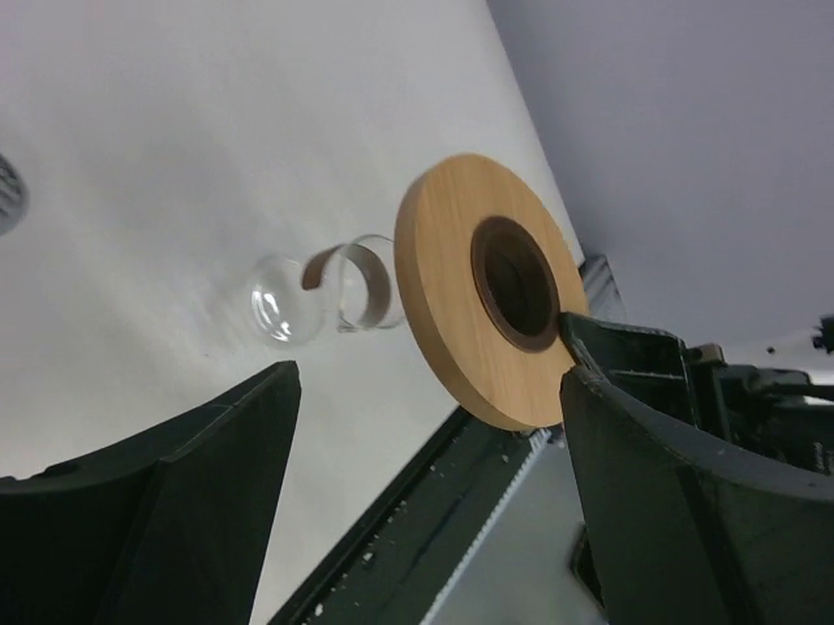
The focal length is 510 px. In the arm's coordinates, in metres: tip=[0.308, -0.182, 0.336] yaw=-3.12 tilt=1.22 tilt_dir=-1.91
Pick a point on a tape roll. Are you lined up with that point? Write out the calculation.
Tape roll: pixel (508, 267)
Going straight down, the gripper lands at: (140, 402)
Offset right in the image ≈ 0.079 m
Offset up in the image ≈ 0.056 m
Image right, in the arm's axes = (cos(yaw), sin(yaw)) = (cos(-3.12), sin(-3.12)) = (-1.000, -0.022)
Image up, in the arm's axes = (-sin(yaw), cos(yaw)) = (0.022, -1.000)
Move = offset right × image right + offset up × image up = 0.079 × (-1.000, -0.022) + 0.056 × (0.022, -1.000) = (-0.078, -0.058) m
New position = tip + move = (0.308, -0.182) + (-0.078, -0.058) = (0.230, -0.240) m
Length of the move = √((-0.078)² + (-0.058)²) = 0.097 m
Lined up (within 0.02 m)? 0.097 ≥ 0.02, so no
